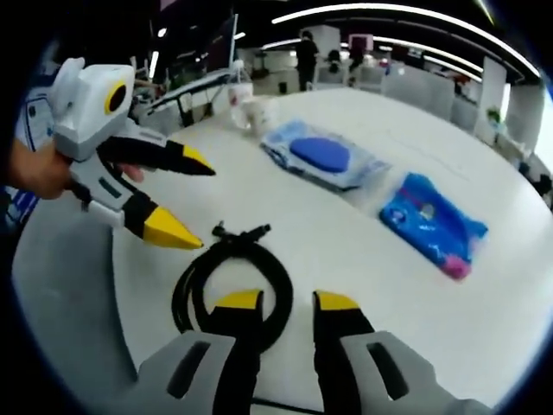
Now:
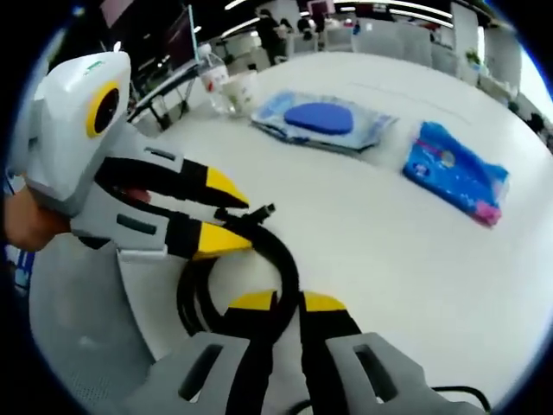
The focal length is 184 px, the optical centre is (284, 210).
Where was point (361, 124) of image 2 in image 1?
[355, 165]
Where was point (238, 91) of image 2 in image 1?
[256, 111]
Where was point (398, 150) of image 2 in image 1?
[383, 195]
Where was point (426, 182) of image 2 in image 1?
[399, 229]
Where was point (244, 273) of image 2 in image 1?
[217, 269]
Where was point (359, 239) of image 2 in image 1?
[319, 264]
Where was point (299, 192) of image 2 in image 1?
[281, 214]
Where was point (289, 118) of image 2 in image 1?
[293, 148]
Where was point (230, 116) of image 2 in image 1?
[245, 132]
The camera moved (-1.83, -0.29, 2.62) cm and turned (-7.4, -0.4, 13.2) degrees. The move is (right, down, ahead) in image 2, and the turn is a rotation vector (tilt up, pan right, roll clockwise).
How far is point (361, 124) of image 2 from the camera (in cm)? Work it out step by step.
Same point in image 1: (355, 165)
Lens distortion: too large to triangulate
Depth ≈ 20.7 cm
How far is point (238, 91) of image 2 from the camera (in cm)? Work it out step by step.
Same point in image 1: (256, 111)
Lens distortion: too large to triangulate
Depth ≈ 26.4 cm
